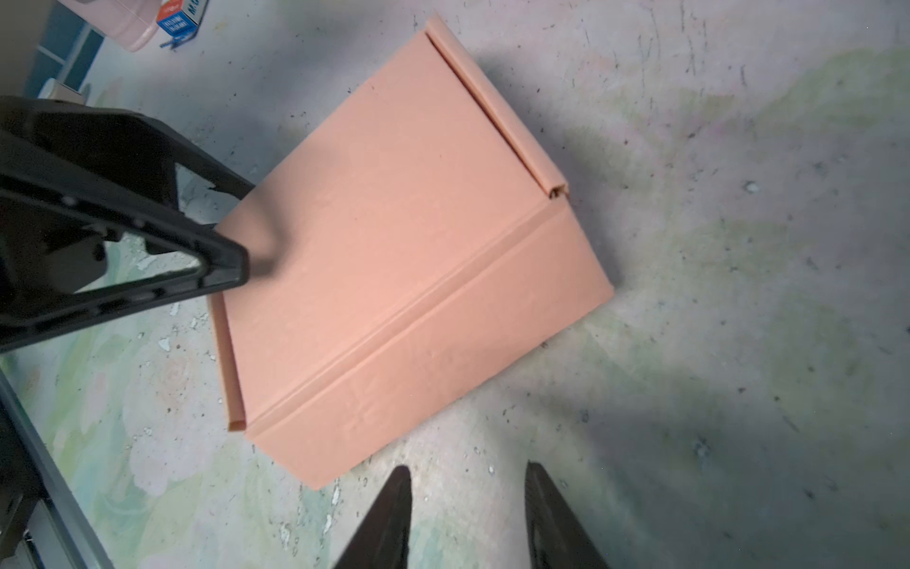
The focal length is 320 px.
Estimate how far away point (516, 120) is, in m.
0.110
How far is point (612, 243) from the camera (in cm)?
13.1
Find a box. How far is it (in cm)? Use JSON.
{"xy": [424, 261], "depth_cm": 11.1}
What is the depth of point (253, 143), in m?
0.241
